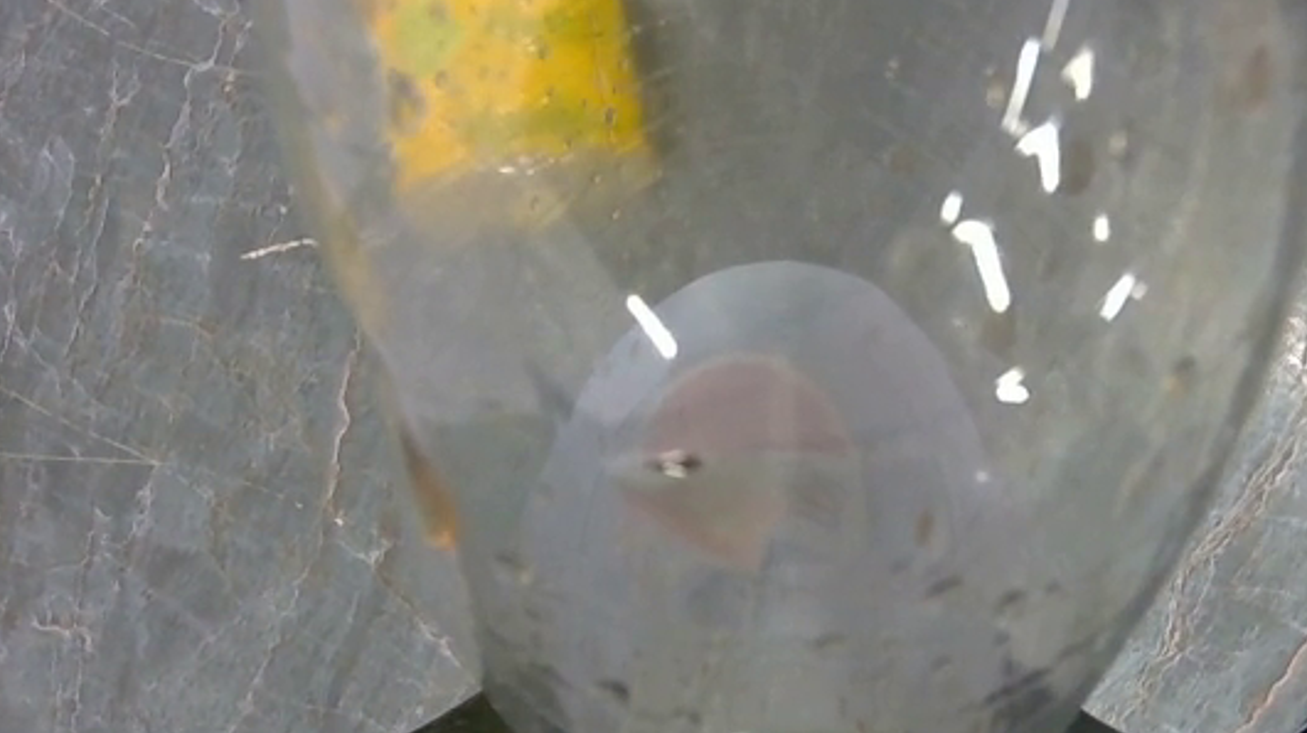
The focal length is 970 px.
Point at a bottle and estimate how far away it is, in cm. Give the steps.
Pixel: (811, 232)
Edges: (390, 410), (1246, 410)
Apparent size = 1246 - 390 = 856 px
Physical size ≈ 25.6 cm
Distance from the camera = focal length × physical size / apparent size = 970 × 25.6 / 856 = 29.0 cm
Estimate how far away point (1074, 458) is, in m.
0.279
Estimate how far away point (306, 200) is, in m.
0.292
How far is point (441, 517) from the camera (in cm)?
30.3
